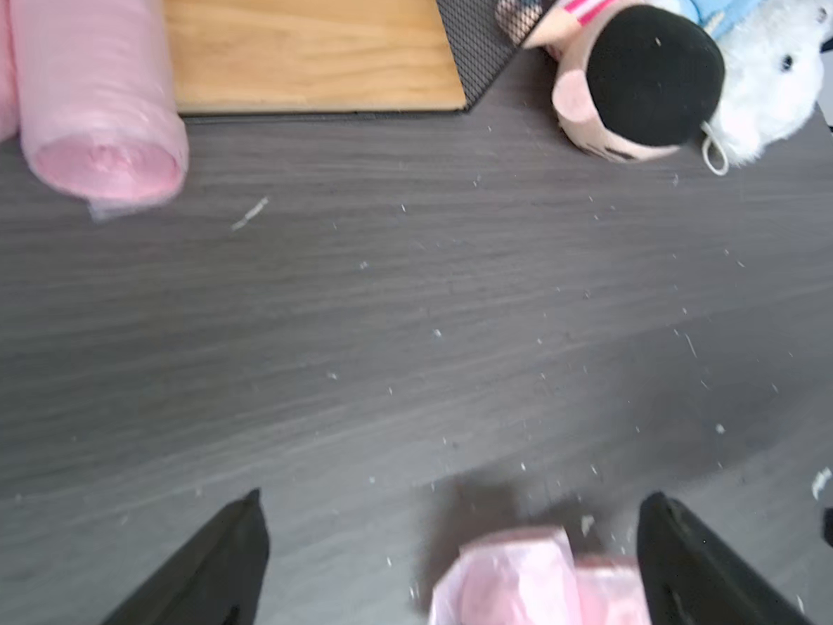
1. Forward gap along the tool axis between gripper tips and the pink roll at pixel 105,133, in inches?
4.1in
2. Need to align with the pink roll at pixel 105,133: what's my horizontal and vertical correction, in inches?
4.7in left / 2.0in up
